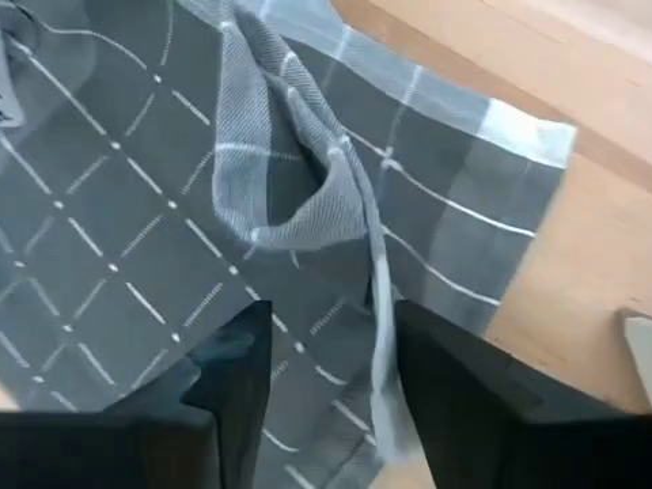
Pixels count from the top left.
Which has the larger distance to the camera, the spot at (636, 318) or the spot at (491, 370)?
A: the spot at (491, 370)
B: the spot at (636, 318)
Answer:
B
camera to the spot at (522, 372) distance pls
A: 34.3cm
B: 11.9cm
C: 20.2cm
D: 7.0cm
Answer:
D
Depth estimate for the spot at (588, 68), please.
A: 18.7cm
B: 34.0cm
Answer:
A
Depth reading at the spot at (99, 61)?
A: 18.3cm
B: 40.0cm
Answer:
A
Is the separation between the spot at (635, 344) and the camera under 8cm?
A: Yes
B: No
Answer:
B
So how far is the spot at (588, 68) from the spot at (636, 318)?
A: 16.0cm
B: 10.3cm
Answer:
B
